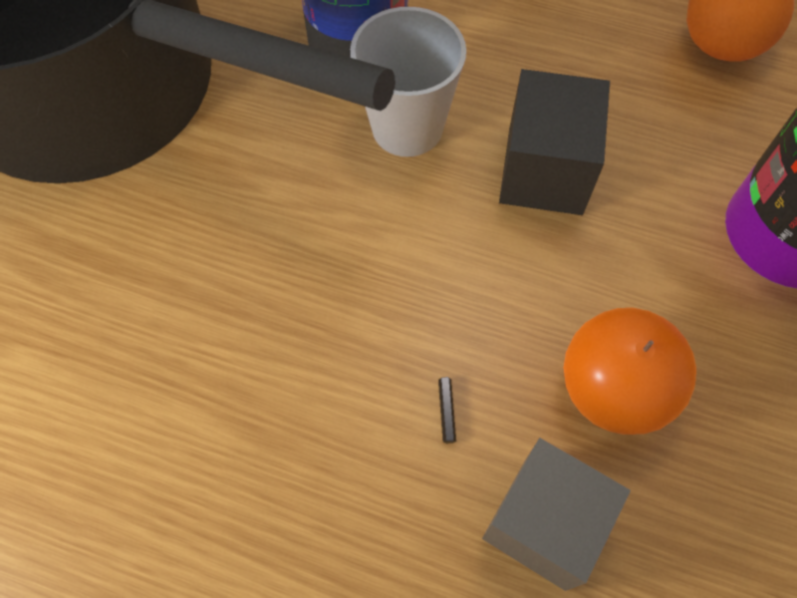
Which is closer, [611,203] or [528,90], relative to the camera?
[528,90]

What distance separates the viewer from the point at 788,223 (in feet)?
1.46

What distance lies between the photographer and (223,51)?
41.6 centimetres

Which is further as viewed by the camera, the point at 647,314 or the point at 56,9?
the point at 56,9

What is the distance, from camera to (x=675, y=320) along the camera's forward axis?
47.9cm

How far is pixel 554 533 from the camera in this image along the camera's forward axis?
374 millimetres

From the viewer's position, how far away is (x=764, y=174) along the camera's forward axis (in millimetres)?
453

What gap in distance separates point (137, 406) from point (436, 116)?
26.1 centimetres

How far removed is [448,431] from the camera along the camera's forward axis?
44.2cm

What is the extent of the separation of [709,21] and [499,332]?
0.27m

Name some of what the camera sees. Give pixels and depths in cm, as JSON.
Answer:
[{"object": "cup", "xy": [415, 67], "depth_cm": 52.5}, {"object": "block", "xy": [555, 142], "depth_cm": 46.4}]

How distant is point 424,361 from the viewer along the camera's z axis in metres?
0.47

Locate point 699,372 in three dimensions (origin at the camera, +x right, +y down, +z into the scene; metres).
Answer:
(0.185, 0.045, 0.464)

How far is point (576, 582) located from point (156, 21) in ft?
1.25

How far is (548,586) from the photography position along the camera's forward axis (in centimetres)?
41.2

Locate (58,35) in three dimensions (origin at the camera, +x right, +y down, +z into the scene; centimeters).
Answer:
(-26.0, -20.1, 57.7)

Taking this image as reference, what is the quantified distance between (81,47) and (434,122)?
217 millimetres
